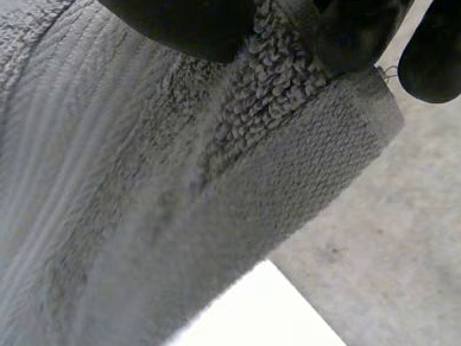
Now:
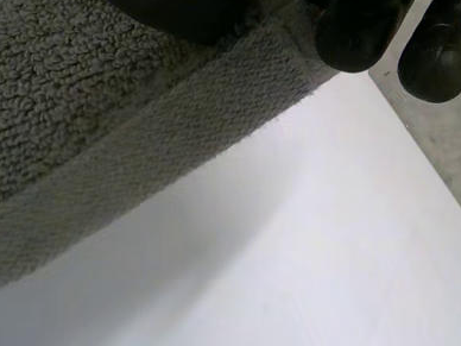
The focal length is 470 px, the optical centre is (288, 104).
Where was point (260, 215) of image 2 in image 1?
out of view
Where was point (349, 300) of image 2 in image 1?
out of view
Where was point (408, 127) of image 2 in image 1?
out of view
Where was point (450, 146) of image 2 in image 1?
out of view
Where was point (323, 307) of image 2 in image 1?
out of view
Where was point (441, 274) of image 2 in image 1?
out of view
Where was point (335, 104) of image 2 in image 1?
out of view
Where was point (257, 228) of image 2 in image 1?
out of view
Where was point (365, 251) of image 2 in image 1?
out of view
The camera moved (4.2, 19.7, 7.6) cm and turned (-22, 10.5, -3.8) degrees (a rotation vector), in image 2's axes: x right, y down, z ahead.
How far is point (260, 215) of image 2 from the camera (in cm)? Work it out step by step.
In image 1: out of view, so can't triangulate
Depth by eye ~ 26.9 cm
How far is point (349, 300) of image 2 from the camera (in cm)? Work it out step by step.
In image 1: out of view, so can't triangulate
Depth by eye ~ 29.7 cm
